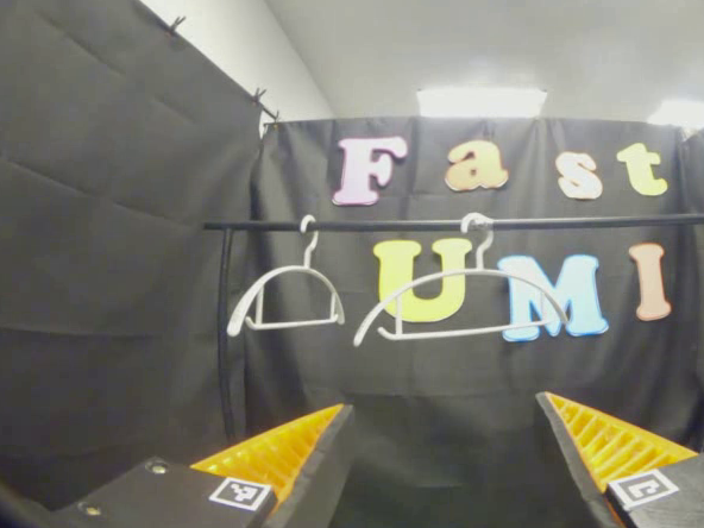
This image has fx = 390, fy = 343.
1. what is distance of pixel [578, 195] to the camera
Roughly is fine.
The camera is 4 ft from pixel [578, 195].
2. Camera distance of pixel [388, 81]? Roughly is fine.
10 ft, roughly.
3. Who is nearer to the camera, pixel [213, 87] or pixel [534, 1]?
I'd say pixel [213, 87].
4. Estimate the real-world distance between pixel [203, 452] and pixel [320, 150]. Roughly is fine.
Around 5 ft.
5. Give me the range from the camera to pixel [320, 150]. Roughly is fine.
Estimated at 5 ft.
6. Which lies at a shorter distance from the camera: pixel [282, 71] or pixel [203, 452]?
It looks like pixel [203, 452] is nearer.
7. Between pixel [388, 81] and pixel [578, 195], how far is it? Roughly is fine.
It comes to 8 ft.
